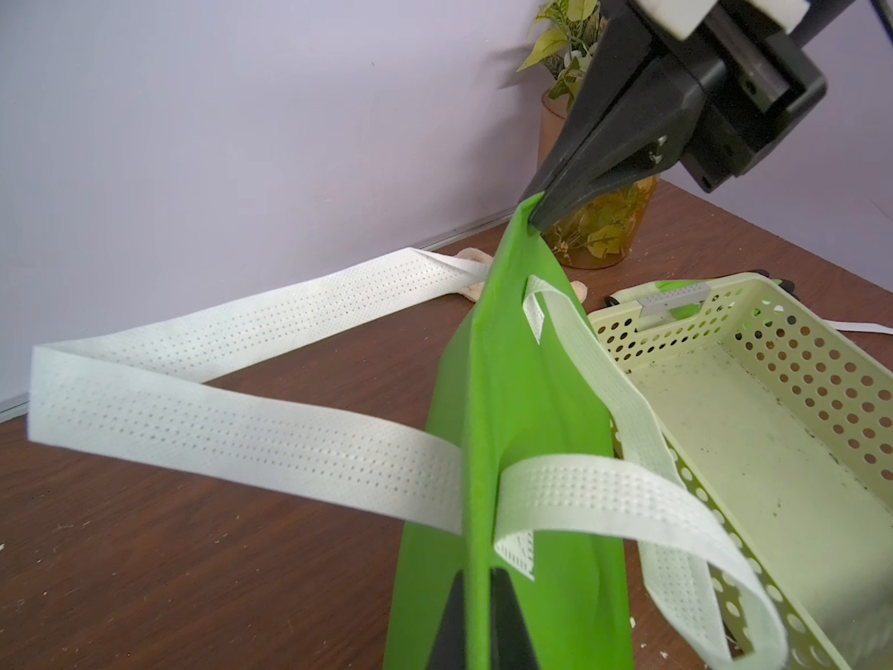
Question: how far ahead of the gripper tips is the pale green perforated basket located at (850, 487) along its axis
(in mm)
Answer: Roughly 182 millimetres.

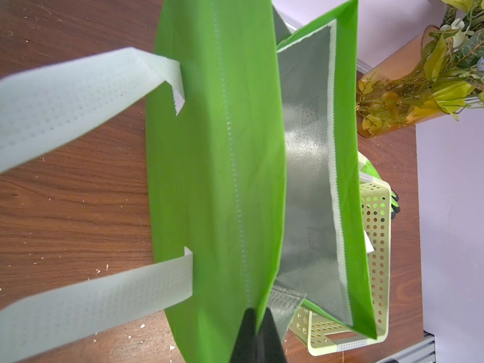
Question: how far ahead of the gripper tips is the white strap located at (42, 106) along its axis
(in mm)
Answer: Roughly 21 millimetres.

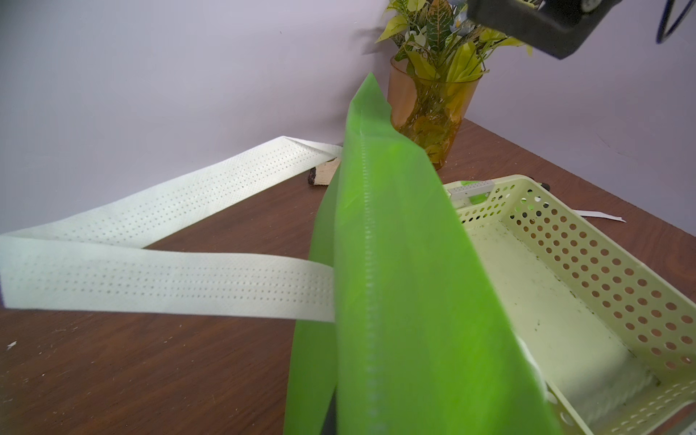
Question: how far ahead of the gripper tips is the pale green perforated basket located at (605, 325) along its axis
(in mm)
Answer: Roughly 169 millimetres.

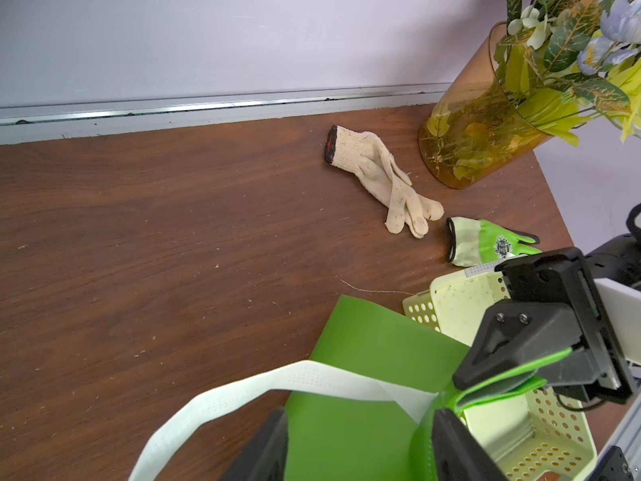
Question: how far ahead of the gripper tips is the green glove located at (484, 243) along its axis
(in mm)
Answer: Roughly 367 millimetres.

